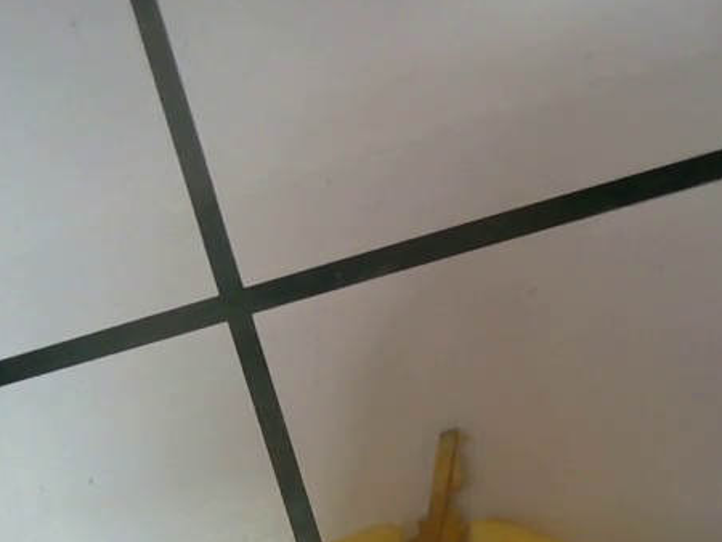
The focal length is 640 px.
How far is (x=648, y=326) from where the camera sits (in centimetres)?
8.4

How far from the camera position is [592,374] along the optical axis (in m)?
0.086

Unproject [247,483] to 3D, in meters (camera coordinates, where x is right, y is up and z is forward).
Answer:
(-0.017, -0.032, 0.096)

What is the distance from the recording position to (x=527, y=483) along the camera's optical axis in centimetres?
8.8

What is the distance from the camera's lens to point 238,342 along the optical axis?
9.5 cm

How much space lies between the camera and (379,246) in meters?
0.091

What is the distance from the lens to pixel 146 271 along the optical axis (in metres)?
0.098

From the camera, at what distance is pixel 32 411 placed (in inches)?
4.02

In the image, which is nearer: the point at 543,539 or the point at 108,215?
the point at 543,539

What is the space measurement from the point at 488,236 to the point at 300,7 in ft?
0.136

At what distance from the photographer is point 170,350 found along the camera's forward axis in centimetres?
9.8

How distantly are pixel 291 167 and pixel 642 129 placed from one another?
4.9cm

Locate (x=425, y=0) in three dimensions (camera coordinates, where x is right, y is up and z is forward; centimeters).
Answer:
(0.9, 3.7, 8.9)

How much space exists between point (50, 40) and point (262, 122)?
0.034 metres

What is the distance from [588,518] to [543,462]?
0.011m

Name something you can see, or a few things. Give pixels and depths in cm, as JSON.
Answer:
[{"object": "key", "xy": [450, 481], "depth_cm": 8.9}]
